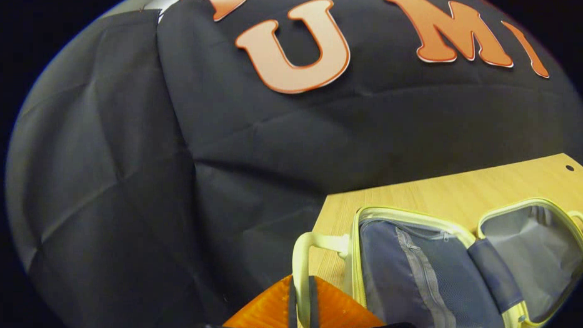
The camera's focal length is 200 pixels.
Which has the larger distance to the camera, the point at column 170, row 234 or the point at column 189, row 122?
The point at column 189, row 122
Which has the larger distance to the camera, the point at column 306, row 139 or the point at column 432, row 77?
The point at column 306, row 139
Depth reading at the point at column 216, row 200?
Approx. 678mm
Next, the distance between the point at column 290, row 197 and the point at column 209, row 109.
Approx. 483mm
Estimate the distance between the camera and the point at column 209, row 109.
Approx. 674mm
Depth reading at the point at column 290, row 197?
Approx. 713mm
